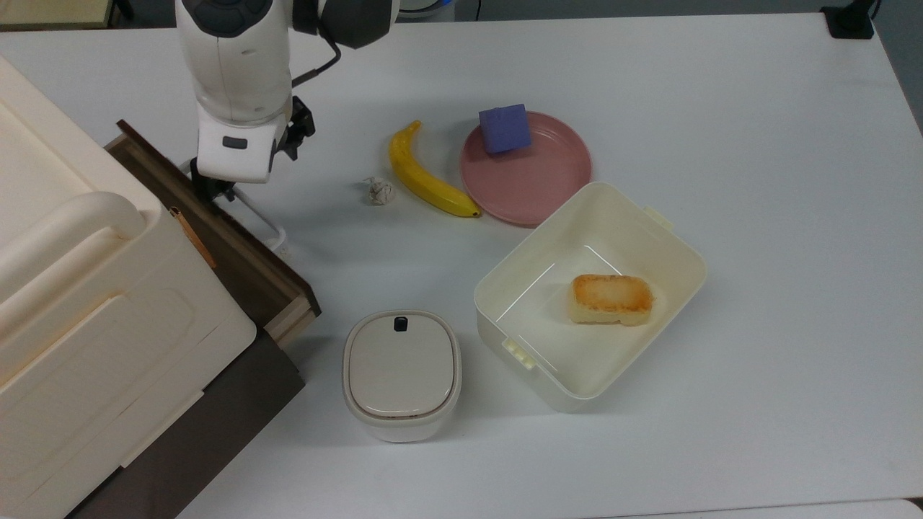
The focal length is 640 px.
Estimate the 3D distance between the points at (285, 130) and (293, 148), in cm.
11.1
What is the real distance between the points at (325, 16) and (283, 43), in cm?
6.0
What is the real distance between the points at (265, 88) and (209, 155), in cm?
9.4
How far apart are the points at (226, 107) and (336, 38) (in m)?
0.117
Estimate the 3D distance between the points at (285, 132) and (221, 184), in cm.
11.6
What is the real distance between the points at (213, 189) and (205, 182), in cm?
2.4
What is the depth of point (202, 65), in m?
0.506
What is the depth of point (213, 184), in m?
0.705
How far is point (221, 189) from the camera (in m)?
0.740
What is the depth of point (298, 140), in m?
0.767
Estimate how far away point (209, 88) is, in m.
0.534
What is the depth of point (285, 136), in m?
0.682
